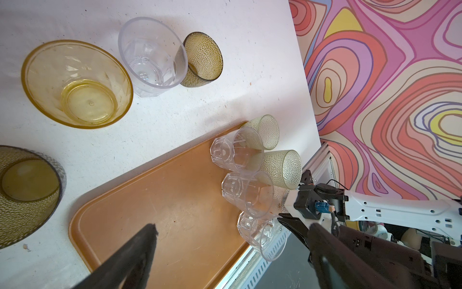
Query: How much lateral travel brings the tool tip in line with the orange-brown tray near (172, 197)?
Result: 10.7 centimetres to the left
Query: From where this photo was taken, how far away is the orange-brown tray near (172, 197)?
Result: 29.7 centimetres
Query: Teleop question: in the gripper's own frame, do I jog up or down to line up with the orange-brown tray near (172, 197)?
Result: down
